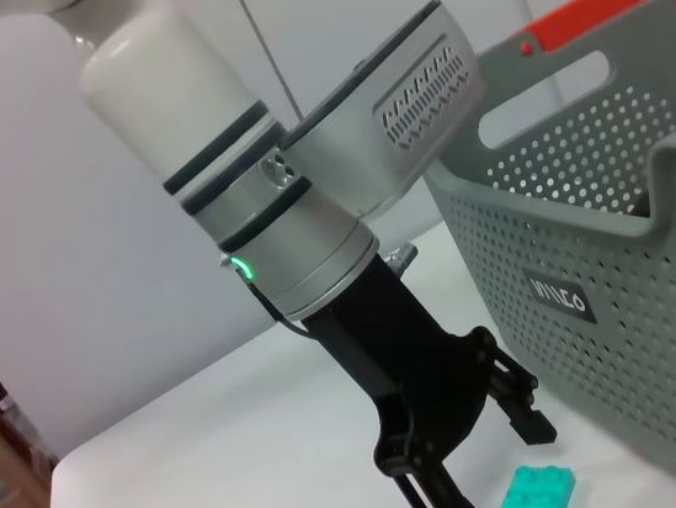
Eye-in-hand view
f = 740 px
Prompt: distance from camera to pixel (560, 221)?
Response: Approximately 297 mm.

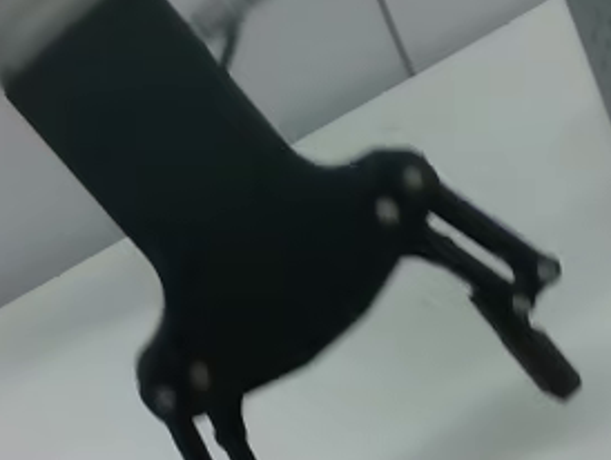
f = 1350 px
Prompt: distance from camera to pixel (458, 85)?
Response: Approximately 728 mm.

